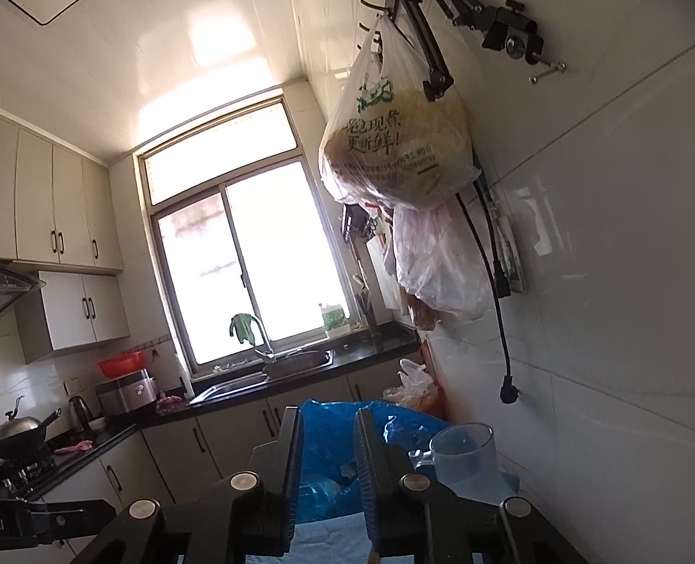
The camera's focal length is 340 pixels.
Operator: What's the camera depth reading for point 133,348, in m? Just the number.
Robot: 1.89
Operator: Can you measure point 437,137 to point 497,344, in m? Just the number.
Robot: 0.41
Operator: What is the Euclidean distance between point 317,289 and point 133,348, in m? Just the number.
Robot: 1.32
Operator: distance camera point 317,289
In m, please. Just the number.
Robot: 2.05
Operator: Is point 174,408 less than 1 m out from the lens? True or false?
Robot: false
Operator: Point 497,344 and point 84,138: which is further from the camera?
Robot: point 84,138
